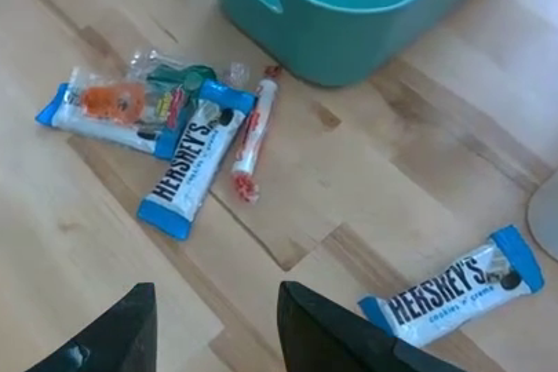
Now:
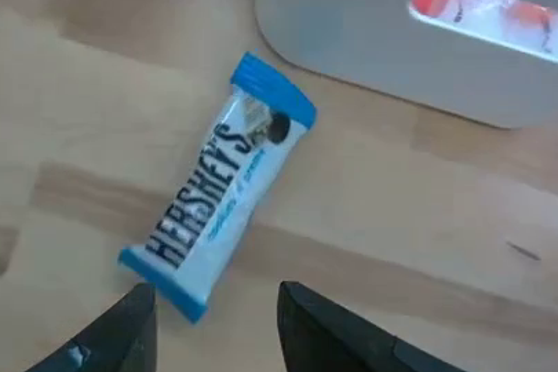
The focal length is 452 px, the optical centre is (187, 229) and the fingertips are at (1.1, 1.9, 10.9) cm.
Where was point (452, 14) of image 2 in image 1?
out of view
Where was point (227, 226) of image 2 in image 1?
[446, 319]
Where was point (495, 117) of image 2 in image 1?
out of view
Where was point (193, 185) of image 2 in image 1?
[435, 283]
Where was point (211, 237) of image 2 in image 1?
[432, 319]
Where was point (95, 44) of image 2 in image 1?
[407, 174]
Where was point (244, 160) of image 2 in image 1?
[476, 287]
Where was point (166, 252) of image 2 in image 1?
[399, 311]
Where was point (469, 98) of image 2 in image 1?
out of view
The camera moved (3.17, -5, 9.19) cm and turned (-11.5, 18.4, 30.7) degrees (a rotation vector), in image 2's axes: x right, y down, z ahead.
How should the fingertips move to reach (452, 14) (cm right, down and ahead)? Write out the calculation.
In image 1: out of view, so can't triangulate
Estimated depth: about 11.1 cm
Right of the camera = (x - centre x) * depth / focal length = (452 - 187) * 11.1 / 452 = 6.5 cm
Down from the camera = (y - centre y) * depth / focal length = (14 - 229) * 11.1 / 452 = -5.3 cm
Offset = (right, down, depth) - fingertips = (6.5, -5.3, 11.1) - (1.1, 1.9, 10.9) = (5.4, -7.2, 0.2) cm
If I closed now, would that point be between the fingertips? no
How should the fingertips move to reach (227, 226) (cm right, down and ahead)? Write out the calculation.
In image 1: (446, 319)
Lens distortion: small
Corrected for the turn = (446, 319) rotated by (11.5, -18.4, -30.7) degrees = (270, 133)
Parallax in y = 133 - 226 = -93 px
Pixels from centre = 133 - 229 = -96 px
Depth = (focal length * move down - pixels from centre * move ahead) / parallax = (452 * (-5) - (-96) * 9.19) / (-93) = (-2260 - (-882.24)) / (-93) = -1377.76 / (-93) = 14.8 cm
Right of the camera = (x - centre x) * depth / focal length = (227 - 187) * 14.8 / 452 = 1.3 cm
Down from the camera = (y - centre y) * depth / focal length = (226 - 229) * 14.8 / 452 = -0.1 cm
Offset = (right, down, depth) - fingertips = (1.3, -0.1, 14.8) - (1.1, 1.9, 10.9) = (0.2, -2.0, 3.9) cm
If I closed now, would that point be between the fingertips? no
